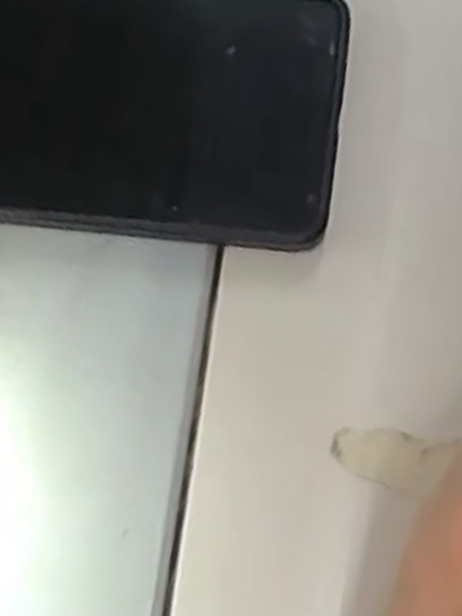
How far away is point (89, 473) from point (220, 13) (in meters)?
0.14

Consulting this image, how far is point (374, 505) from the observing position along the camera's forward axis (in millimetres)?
247

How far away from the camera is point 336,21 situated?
27.6cm

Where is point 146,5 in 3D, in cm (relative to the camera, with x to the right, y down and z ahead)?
(-2.4, -8.7, 27.9)

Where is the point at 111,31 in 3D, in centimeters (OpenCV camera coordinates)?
(-3.5, -8.0, 28.1)

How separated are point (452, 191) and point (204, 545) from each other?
12.0cm

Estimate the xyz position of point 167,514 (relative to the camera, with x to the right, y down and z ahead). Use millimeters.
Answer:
(-17, 55, 252)

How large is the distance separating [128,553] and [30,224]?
0.10 meters

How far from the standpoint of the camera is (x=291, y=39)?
0.27 metres

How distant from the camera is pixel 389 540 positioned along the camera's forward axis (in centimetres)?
24.4

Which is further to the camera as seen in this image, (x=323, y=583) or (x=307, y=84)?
(x=307, y=84)

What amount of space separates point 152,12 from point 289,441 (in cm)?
12.9

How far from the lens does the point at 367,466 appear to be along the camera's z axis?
9.83 inches

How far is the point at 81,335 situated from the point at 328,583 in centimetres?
9.6

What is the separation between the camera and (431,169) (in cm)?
27.0

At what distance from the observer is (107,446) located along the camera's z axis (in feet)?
0.85

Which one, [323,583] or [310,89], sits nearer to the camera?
[323,583]

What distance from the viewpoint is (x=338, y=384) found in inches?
10.09

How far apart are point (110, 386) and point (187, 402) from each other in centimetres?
2.2

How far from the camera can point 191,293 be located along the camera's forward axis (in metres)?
0.27
